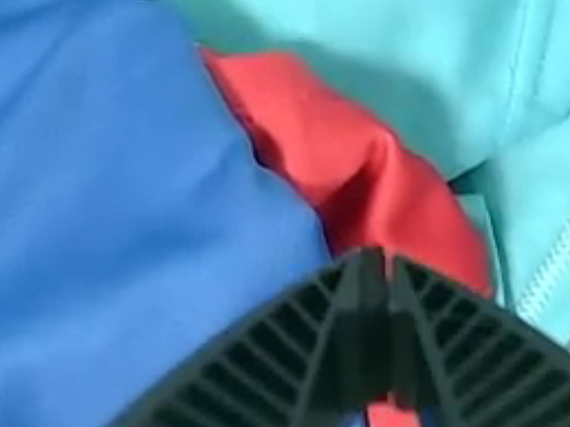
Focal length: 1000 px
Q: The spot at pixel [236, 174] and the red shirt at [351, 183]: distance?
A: About 24 mm.
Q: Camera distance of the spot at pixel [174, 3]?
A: About 235 mm.
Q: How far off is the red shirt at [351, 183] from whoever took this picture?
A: About 210 mm.
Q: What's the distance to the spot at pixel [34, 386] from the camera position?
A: About 211 mm.
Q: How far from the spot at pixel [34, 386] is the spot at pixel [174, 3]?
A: About 88 mm.
